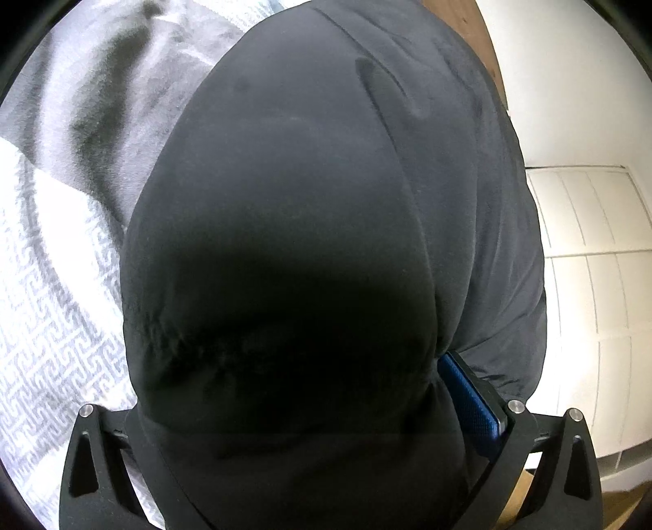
The spot at pixel column 500, row 312 sits 117 mm from the camera.
Judging by eye, the spot at pixel column 512, row 110 is 1028 mm from the camera.
Judging by eye, the spot at pixel column 504, row 357 is 109 mm from the camera.
The z-distance from the camera to the spot at pixel column 529, row 154 is 1287 mm.
The spot at pixel column 493, row 319 and the spot at pixel column 500, row 312 are 6 mm apart.
The spot at pixel column 493, row 319 appears at a camera distance of 117 mm.
